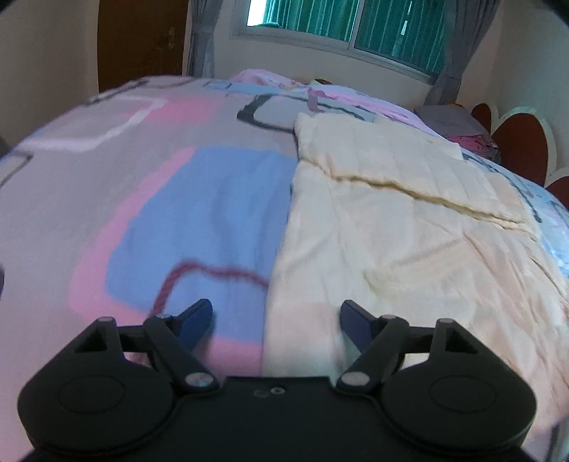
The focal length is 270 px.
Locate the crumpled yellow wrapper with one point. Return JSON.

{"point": null}

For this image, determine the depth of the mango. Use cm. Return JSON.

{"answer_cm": null}

I'd like to know the distance between the large cream garment at column 391, row 227 and the point at column 318, row 168. Use cm. Return JSON.

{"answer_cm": 11.4}

